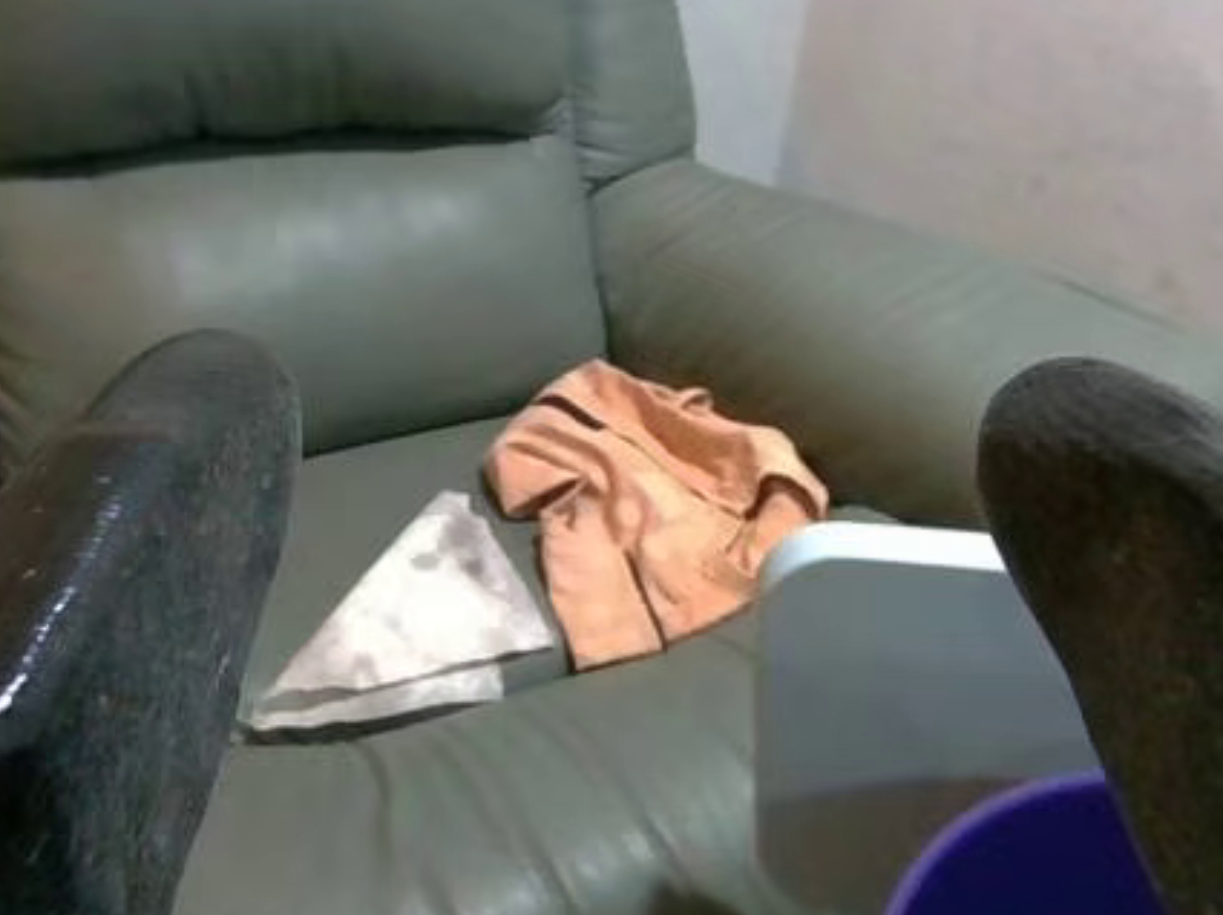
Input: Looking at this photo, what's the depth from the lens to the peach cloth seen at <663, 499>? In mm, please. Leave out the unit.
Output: 852
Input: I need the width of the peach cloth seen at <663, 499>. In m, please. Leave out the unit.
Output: 0.20
